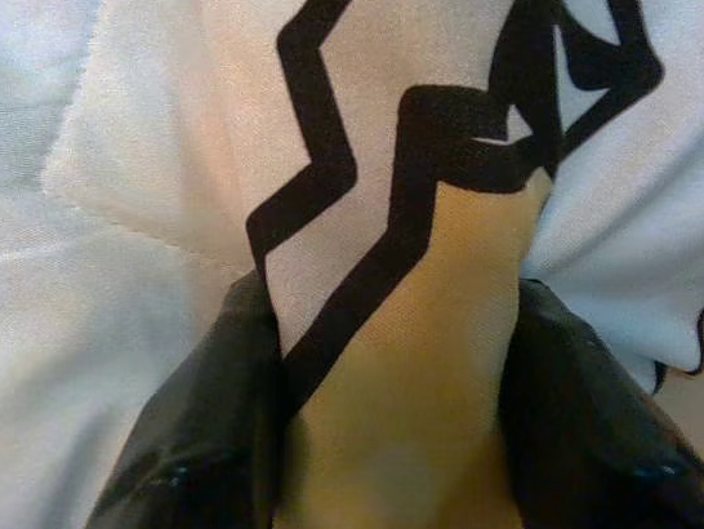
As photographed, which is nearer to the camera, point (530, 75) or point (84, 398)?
point (530, 75)

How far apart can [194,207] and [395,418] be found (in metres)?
0.050

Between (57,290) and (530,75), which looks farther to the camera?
(57,290)

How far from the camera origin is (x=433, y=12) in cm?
6.3

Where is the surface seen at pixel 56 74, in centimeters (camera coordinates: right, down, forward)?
(-5.1, -3.3, 8.9)

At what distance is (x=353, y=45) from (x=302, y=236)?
0.99 inches

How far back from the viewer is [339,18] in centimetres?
6.4

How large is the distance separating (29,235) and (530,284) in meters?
0.084

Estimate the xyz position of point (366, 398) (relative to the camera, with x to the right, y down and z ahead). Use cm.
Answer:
(0.2, 1.8, 7.1)

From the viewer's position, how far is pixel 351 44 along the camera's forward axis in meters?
0.065

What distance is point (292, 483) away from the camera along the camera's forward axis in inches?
2.93

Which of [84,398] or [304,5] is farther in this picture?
[84,398]

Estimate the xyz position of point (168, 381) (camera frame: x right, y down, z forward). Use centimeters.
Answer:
(-2.3, 1.5, 6.7)

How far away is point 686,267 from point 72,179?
0.367 feet

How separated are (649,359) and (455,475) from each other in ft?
0.206

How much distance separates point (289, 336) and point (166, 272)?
35mm

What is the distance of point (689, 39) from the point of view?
0.080 meters

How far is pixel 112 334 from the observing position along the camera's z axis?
0.093m

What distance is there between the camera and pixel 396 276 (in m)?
0.068

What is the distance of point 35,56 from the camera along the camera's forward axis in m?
0.089

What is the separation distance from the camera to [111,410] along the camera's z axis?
0.092 meters
